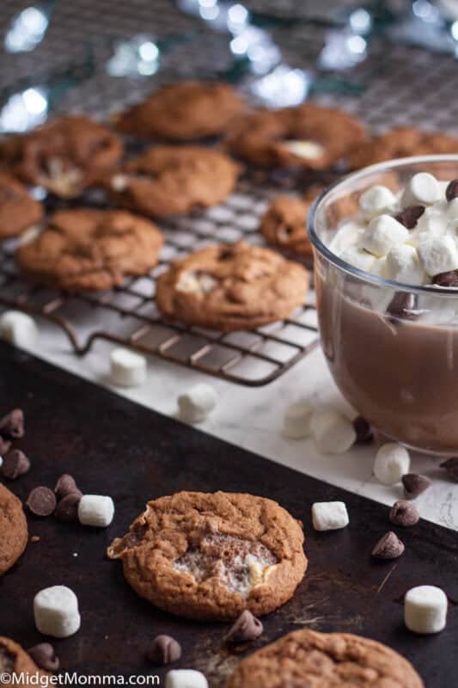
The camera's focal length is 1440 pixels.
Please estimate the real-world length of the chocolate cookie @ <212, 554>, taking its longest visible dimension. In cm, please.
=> Approx. 6.0 cm
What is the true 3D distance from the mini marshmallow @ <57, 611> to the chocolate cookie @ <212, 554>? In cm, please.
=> Approx. 5.1 cm
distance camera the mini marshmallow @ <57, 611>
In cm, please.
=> Approx. 41.7 cm
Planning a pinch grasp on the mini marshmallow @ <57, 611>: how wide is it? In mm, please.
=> Approx. 13 mm
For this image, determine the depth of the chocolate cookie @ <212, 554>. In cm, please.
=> Approx. 43.8 cm
